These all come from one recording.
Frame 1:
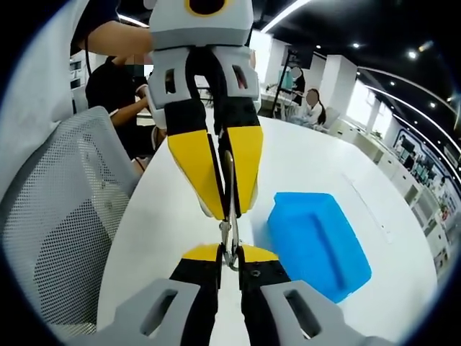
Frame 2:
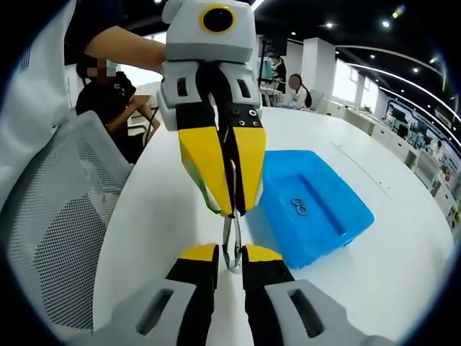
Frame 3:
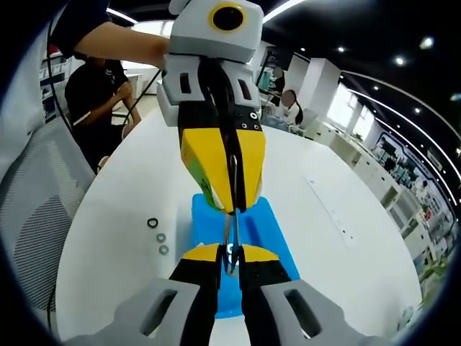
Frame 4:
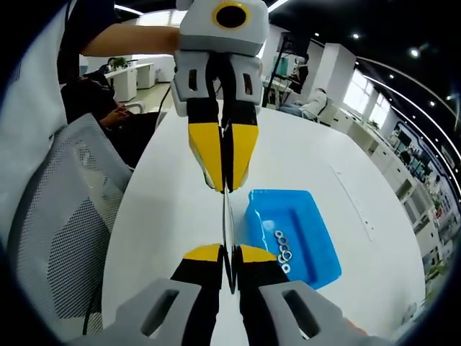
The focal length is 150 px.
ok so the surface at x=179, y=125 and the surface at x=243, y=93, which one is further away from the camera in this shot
The surface at x=179, y=125.
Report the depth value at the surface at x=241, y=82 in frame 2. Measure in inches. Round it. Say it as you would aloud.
Four inches.
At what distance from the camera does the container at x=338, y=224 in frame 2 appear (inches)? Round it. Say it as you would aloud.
Seven inches.
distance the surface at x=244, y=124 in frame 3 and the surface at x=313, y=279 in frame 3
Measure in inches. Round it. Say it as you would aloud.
Eleven inches.
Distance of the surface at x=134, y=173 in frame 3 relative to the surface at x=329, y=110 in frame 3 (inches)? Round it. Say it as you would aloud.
Two hundred six inches.
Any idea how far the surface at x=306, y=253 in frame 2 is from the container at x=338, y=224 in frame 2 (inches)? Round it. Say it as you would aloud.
Five inches.
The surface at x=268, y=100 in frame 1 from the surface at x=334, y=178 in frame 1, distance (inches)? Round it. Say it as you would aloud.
Seventy-eight inches.
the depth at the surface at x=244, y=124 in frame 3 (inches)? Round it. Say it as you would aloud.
Four inches.
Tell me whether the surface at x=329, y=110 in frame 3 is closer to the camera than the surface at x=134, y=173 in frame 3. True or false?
False.
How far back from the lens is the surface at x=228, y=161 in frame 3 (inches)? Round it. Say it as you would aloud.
Three inches.
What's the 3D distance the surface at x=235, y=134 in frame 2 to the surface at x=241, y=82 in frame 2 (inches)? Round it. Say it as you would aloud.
Two inches.
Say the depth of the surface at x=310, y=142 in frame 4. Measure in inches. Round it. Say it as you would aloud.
Twenty-two inches.
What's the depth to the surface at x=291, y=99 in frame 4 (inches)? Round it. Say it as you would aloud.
Eighty-three inches.
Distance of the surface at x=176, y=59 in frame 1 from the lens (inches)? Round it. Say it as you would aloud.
Three inches.
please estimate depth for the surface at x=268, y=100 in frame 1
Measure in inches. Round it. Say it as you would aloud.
Seventy-nine inches.
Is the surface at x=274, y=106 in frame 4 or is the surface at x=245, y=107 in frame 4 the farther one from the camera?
The surface at x=274, y=106 in frame 4.
